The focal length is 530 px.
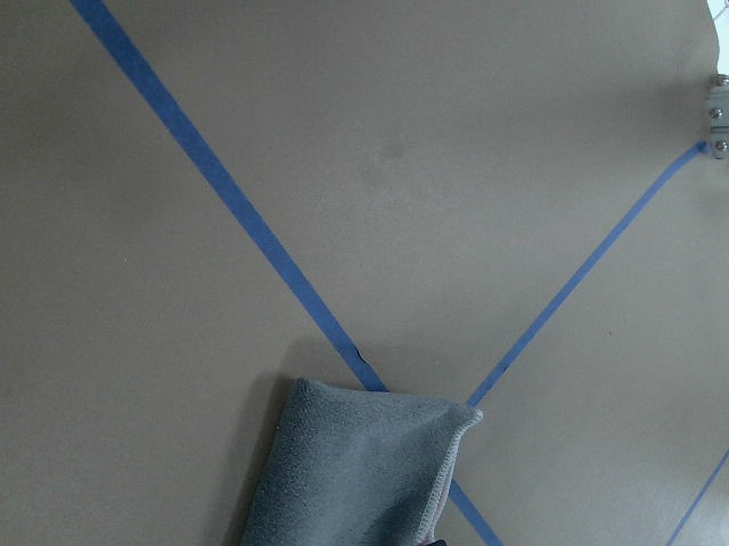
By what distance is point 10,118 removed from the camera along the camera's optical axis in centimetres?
19.9

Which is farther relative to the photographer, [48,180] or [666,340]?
[666,340]

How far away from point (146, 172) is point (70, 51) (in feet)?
0.17

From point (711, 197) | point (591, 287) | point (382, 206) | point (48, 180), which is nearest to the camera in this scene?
point (48, 180)

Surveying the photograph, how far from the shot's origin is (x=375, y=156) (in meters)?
0.29

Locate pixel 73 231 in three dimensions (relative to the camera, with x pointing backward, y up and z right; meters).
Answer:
(-0.217, 0.018, -0.120)

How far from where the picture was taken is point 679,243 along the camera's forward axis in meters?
0.47

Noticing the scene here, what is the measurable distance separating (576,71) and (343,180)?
0.19 meters

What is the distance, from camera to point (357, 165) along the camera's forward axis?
281 mm

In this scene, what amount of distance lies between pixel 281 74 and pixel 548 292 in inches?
9.64

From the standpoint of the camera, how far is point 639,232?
43.1 cm

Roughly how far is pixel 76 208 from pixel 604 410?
42.8cm

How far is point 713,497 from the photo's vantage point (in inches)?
24.31

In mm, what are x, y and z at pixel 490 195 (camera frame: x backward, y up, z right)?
(-336, 51, 80)

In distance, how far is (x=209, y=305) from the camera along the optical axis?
0.832ft

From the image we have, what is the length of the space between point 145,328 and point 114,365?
2.1 centimetres

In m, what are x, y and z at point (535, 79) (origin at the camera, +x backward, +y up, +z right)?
(-0.337, 0.125, 0.109)

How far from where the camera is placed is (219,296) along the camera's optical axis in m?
0.26

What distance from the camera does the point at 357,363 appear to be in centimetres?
30.7

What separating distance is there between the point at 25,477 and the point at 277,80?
20.9 cm

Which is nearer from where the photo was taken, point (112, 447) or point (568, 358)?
point (112, 447)

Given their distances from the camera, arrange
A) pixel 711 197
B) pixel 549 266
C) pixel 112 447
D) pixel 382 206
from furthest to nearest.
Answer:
pixel 711 197 > pixel 549 266 > pixel 382 206 > pixel 112 447

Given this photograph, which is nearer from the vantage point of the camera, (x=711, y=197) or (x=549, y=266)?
(x=549, y=266)
